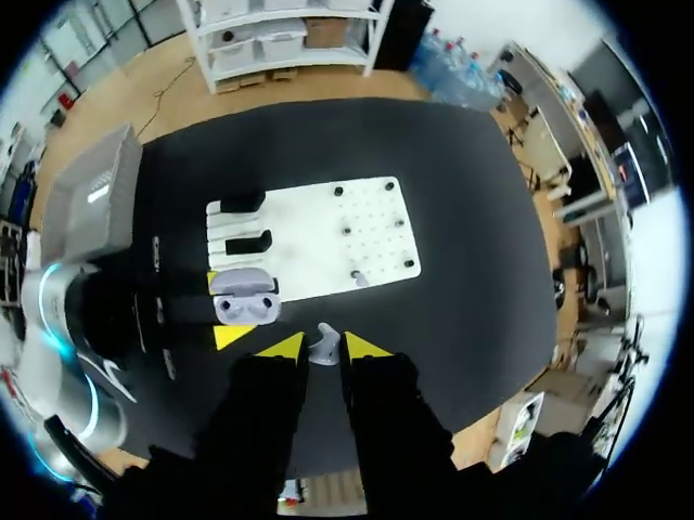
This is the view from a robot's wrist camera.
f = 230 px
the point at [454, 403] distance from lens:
11.5 inches.
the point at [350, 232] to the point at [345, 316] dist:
4.5 inches.
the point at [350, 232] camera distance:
12.1 inches.
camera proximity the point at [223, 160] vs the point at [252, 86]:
The point at [223, 160].
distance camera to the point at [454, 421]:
11.2 inches.
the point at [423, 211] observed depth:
13.3 inches.
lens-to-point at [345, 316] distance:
11.9 inches.
